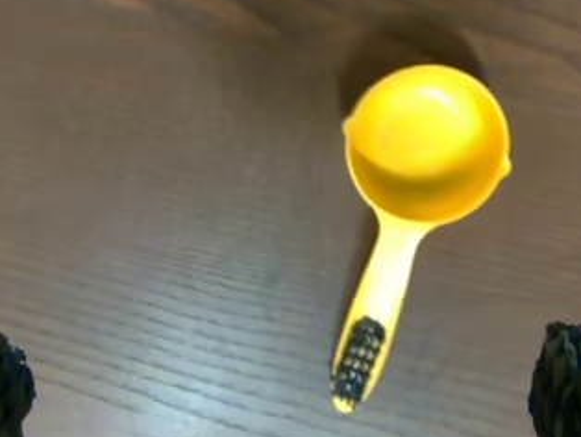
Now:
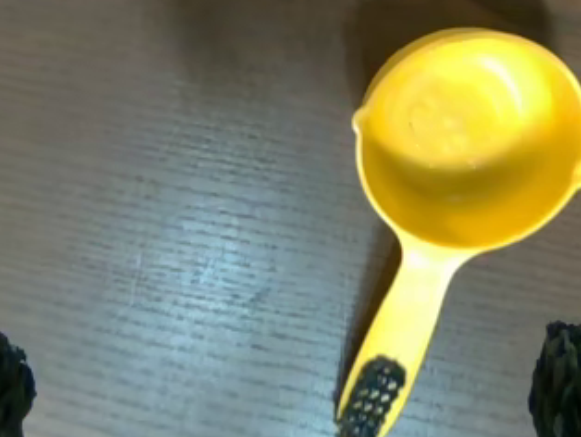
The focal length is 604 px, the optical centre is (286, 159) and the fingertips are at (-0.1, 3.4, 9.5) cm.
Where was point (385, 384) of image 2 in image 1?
[370, 342]
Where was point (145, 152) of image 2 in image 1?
[190, 162]
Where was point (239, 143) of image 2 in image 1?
[259, 155]
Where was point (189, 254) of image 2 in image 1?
[217, 241]
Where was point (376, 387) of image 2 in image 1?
[363, 346]
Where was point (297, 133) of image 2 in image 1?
[301, 148]
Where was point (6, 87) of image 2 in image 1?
[90, 112]
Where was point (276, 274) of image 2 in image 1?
[284, 258]
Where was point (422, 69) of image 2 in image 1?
[391, 95]
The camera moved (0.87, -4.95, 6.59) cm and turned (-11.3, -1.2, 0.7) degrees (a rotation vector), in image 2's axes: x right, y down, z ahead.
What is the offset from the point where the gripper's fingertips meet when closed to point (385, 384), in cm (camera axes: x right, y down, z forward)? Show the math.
Same point in image 1: (370, 342)
Lens distortion: small
Without the rotation = (370, 342) rotated by (11.3, 1.2, -0.7) degrees = (381, 217)
Shift in y = 217 - 384 = -167 px
Pixels from centre = 217 - 159 = 58 px
Depth = (focal length * move down - pixels from centre * move ahead) / shift = (604 * (-4.95) - 58 * 6.59) / (-167) = (-2989.8 - 382.22) / (-167) = -3372.02 / (-167) = 20.2 cm
Right of the camera = (x - centre x) * depth / focal length = (385 - 286) * 20.2 / 604 = 3.3 cm
Down from the camera = (y - centre y) * depth / focal length = (384 - 159) * 20.2 / 604 = 7.5 cm
From the fingertips = (right, down, depth) - fingertips = (3.3, 7.5, 20.2) - (-0.1, 3.4, 9.5) = (3.4, 4.1, 10.7) cm
Between the fingers? no
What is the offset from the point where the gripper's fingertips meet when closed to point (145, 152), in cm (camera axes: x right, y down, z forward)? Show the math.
Same point in image 1: (190, 162)
Lens distortion: small
Without the rotation = (190, 162) rotated by (11.3, 1.2, -0.7) degrees = (201, 43)
Shift in y = 43 - 152 = -109 px
Pixels from centre = 43 - 159 = -116 px
Depth = (focal length * move down - pixels from centre * move ahead) / shift = (604 * (-4.95) - (-116) * 6.59) / (-109) = (-2989.8 - (-764.44)) / (-109) = -2225.36 / (-109) = 20.4 cm
Right of the camera = (x - centre x) * depth / focal length = (145 - 286) * 20.4 / 604 = -4.8 cm
Down from the camera = (y - centre y) * depth / focal length = (152 - 159) * 20.4 / 604 = -0.2 cm
From the fingertips = (right, down, depth) - fingertips = (-4.8, -0.2, 20.4) - (-0.1, 3.4, 9.5) = (-4.7, -3.6, 10.9) cm
Between the fingers? no
